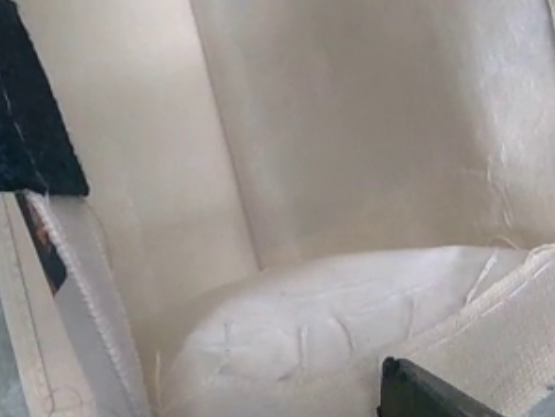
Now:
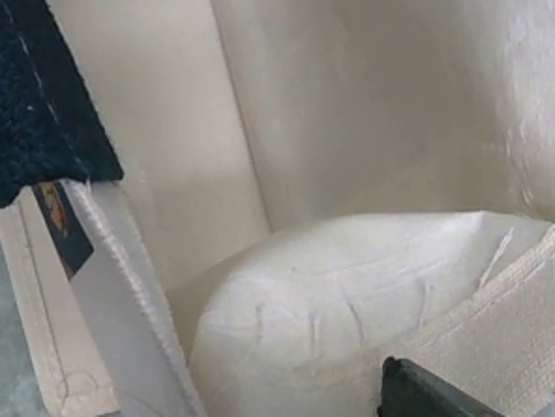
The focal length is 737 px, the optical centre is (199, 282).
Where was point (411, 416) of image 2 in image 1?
on the gripper
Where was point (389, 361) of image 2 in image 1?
on the gripper
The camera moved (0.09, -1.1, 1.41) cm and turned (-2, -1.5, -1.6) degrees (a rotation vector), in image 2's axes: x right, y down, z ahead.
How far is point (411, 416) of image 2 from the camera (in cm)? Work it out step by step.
In image 1: it moves with the camera, so can't triangulate
Depth ≈ 12.5 cm
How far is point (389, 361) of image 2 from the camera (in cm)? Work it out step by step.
In image 1: it moves with the camera, so can't triangulate
Depth ≈ 14.4 cm
